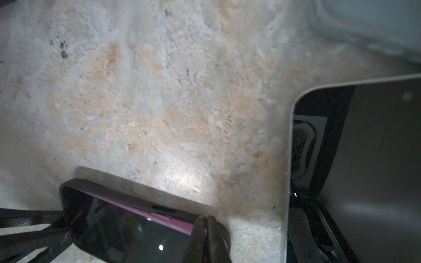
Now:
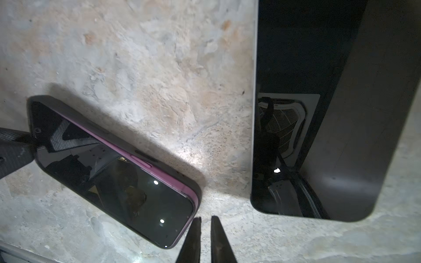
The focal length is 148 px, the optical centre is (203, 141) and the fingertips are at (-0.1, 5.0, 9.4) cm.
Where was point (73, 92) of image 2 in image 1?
[112, 185]
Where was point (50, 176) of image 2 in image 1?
[82, 250]
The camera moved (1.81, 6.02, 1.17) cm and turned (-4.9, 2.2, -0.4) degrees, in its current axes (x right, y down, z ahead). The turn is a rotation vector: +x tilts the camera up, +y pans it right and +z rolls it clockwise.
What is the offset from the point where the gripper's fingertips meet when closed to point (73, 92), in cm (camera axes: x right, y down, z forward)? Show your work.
In image 1: (112, 185)
Lens distortion: small, but non-square pixels can throw off triangulation
Estimated depth ~ 11.6 cm
Right of the camera = (x - centre x) * depth / focal length = (73 - 203) * 11.6 / 148 = -10.2 cm
Down from the camera = (y - centre y) * depth / focal length = (92 - 141) * 11.6 / 148 = -3.8 cm
From the fingertips = (right, down, depth) - fingertips = (-10.2, -3.8, 11.6) - (-0.1, 5.0, 9.4) = (-10.1, -8.8, 2.2) cm
Between the fingers? no
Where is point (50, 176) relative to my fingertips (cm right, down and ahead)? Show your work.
In image 1: (82, 250)
Lens distortion: small
With the camera's turn undone = (82, 250) rotated by (4.9, -2.2, 0.4) degrees = (79, 234)
Disparity in y = 234 - 176 = 58 px
Pixels from centre = 234 - 141 = 93 px
Depth = (focal length * move down - pixels from centre * move ahead) / disparity = (148 * 6.02 - 93 * 1.17) / 58 = (890.96 - 108.81) / 58 = 782.15 / 58 = 13.5 cm
Right of the camera ~ -14.0 cm
Down from the camera ~ 2.9 cm
From the fingertips = (right, down, depth) - fingertips = (-14.0, 2.9, 13.5) - (-0.1, 5.0, 9.4) = (-13.9, -2.1, 4.1) cm
Between the fingers? no
